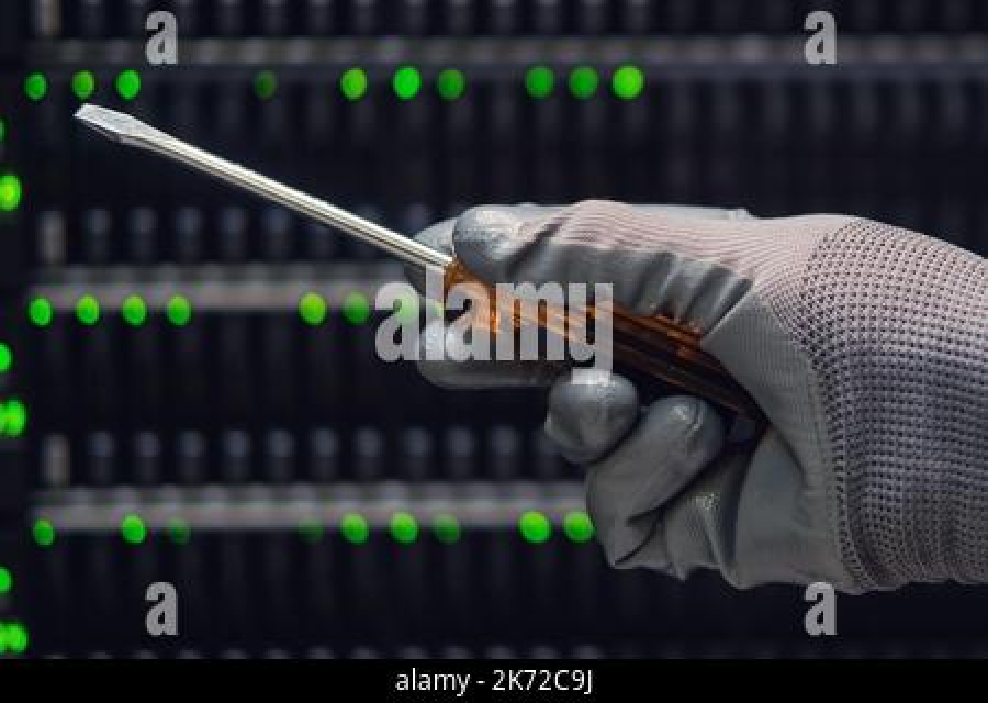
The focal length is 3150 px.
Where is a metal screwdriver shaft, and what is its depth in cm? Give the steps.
Location: (255, 185)
Endpoints: (80, 110), (448, 264)
Size in pixels = √((448 - 80)² + (264 - 110)²) = 399 px
Real size ≈ 9.7 cm
Depth = focal length × real size / size in pixels = 3150 × 9.7 / 399 = 76.6 cm
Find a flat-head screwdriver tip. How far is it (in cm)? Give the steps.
Location: (117, 126)
Endpoints: (75, 110), (163, 137)
Size in pixels = √((163 - 75)² + (137 - 110)²) = 92 px
Real size ≈ 2.3 cm
Depth = focal length × real size / size in pixels = 3150 × 2.3 / 92 = 78.7 cm
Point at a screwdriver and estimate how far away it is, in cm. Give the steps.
Location: (629, 328)
Endpoints: (82, 110), (760, 414)
Size in pixels = √((760 - 82)² + (414 - 110)²) = 743 px
Real size ≈ 18.6 cm
Depth = focal length × real size / size in pixels = 3150 × 18.6 / 743 = 78.9 cm
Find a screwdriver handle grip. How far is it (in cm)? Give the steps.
Location: (629, 343)
Endpoints: (444, 275), (760, 411)
Size in pixels = √((760 - 444)² + (411 - 275)²) = 344 px
Real size ≈ 8.6 cm
Depth = focal length × real size / size in pixels = 3150 × 8.6 / 344 = 78.8 cm
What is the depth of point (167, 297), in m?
1.02
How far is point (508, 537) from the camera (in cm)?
102.6
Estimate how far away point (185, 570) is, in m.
1.03
